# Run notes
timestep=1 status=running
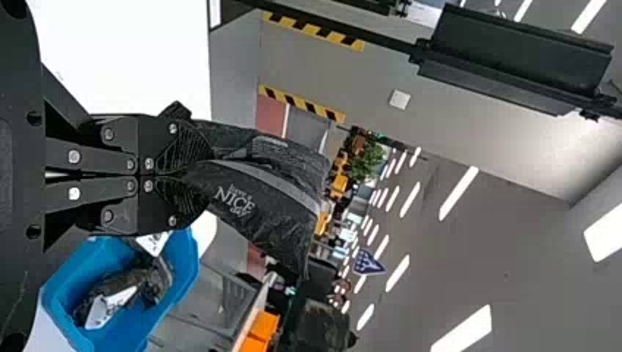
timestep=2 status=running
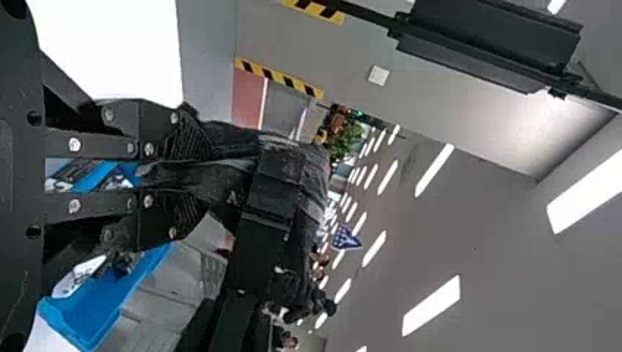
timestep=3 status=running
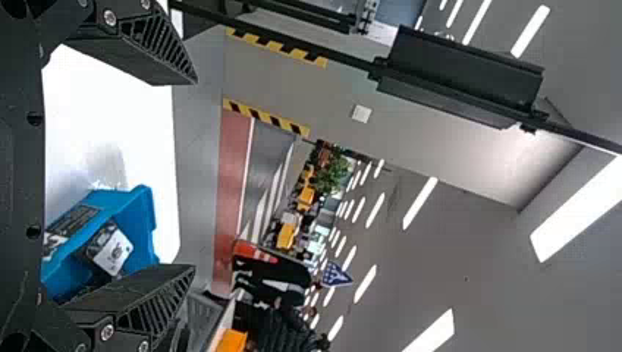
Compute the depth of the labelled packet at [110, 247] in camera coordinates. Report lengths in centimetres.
50

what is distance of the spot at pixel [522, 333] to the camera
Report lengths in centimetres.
210

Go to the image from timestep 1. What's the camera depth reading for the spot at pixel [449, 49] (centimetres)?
141

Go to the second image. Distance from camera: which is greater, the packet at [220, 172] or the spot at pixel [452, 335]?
spot at pixel [452, 335]

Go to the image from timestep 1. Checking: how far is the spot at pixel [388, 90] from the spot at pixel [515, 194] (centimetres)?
190

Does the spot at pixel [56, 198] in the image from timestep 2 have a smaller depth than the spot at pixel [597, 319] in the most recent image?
yes

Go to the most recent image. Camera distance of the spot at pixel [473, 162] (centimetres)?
244

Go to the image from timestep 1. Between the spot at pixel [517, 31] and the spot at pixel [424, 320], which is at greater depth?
spot at pixel [424, 320]

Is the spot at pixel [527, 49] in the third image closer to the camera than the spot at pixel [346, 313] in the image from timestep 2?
yes

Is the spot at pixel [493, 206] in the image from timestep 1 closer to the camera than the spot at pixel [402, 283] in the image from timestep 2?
yes

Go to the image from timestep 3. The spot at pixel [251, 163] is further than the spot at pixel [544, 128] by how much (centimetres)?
291

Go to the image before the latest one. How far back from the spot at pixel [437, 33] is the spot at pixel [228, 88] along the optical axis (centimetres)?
129

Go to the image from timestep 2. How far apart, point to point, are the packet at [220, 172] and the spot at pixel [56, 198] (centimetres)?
8

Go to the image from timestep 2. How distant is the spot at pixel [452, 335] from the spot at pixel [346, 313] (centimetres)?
363

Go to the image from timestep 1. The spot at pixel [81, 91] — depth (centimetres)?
35

